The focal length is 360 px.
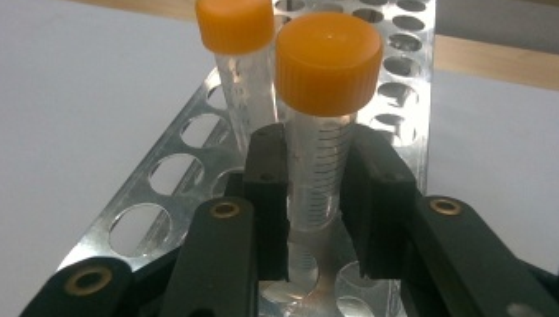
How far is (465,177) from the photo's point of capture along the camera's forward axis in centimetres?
22.4

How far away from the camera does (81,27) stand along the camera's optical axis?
0.343m

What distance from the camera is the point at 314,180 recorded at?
0.083 m

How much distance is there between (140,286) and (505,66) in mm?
386

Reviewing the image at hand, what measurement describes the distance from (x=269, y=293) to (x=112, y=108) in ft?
0.751

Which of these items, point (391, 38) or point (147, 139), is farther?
point (147, 139)

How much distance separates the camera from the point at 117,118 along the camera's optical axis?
10.13 inches

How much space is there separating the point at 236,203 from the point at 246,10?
51mm

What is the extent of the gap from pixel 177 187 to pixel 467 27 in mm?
1960

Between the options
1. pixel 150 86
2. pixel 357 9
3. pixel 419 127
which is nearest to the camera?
pixel 419 127

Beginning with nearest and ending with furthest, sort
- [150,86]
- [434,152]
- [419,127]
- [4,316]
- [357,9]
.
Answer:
[419,127] < [4,316] < [357,9] < [434,152] < [150,86]

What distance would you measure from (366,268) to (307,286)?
0.047 feet

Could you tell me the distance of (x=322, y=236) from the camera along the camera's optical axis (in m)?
0.093

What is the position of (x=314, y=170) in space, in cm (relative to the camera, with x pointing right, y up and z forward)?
(0.8, -0.3, 8.0)

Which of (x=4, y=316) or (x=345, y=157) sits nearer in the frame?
(x=345, y=157)

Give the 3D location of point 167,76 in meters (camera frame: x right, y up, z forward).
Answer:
(-0.090, 0.066, 0.291)

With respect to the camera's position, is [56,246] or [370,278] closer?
[370,278]

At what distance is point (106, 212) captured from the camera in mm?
114

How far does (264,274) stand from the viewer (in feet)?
0.261

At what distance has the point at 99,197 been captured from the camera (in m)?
0.210

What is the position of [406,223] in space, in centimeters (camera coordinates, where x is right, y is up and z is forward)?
(2.7, -1.4, 7.5)

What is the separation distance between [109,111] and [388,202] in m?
0.242

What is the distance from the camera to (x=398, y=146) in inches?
5.09
